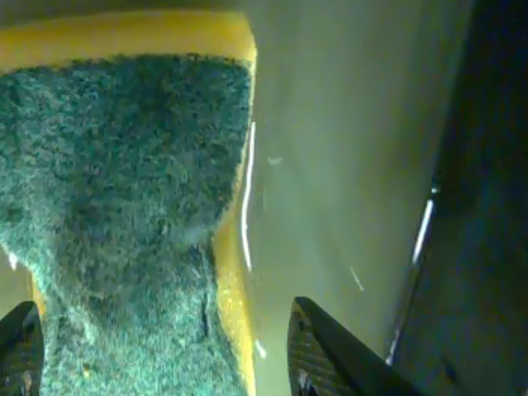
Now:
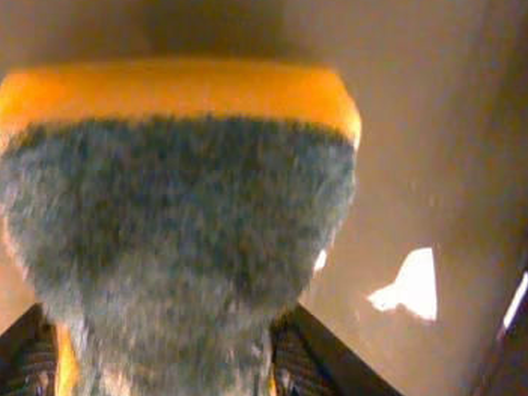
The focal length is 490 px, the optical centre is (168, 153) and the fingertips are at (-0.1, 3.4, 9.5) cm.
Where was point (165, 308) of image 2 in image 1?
[103, 234]
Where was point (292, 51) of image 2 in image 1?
[204, 0]
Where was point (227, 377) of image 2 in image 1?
[171, 295]
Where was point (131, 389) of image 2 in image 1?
[89, 314]
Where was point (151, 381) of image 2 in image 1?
[102, 303]
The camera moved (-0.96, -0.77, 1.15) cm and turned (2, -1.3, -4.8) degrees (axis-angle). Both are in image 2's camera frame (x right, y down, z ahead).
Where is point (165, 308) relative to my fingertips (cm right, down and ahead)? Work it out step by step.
In image 1: (103, 234)
Lens distortion: small
Without the rotation = (103, 234) rotated by (-2, 1.3, 4.8) degrees = (107, 246)
Disparity in y = 246 − 308 = -62 px
Pixels from centre = 246 − 153 = 93 px
Depth = (focal length × move down − pixels from centre × move ahead) ÷ disparity = (490 × (-0.77) − 93 × 1.15) ÷ (-62) = (-377.3 − 106.95) ÷ (-62) = -484.25 ÷ (-62) = 7.8 cm
Right of the camera = (x − centre x) × depth ÷ focal length = (165 − 168) × 7.8 ÷ 490 = 0.0 cm
Down from the camera = (y − centre y) × depth ÷ focal length = (308 − 153) × 7.8 ÷ 490 = 2.5 cm
From the fingertips = (right, down, depth) − fingertips = (0.0, 2.5, 7.8) − (-0.1, 3.4, 9.5) = (0.1, -0.9, -1.7) cm
Is that point where the fingertips would close? maybe
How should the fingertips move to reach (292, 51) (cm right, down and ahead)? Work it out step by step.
In image 1: (204, 0)
Lens distortion: small
Without the rotation = (204, 0) rotated by (-2, 1.3, 4.8) degrees = (227, 22)
Disparity in x = 227 − 292 = -65 px
Pixels from centre = 227 − 168 = 59 px
Depth = (focal length × move right − pixels from centre × move ahead) ÷ disparity = (490 × (-0.96) − 59 × 1.15) ÷ (-65) = (-470.4 − 67.85) ÷ (-65) = -538.25 ÷ (-65) = 8.3 cm
Right of the camera = (x − centre x) × depth ÷ focal length = (292 − 168) × 8.3 ÷ 490 = 2.1 cm
Down from the camera = (y − centre y) × depth ÷ focal length = (51 − 153) × 8.3 ÷ 490 = -1.7 cm
From the fingertips = (right, down, depth) − fingertips = (2.1, -1.7, 8.3) − (-0.1, 3.4, 9.5) = (2.2, -5.1, -1.2) cm
Is that point where the fingertips would close? no
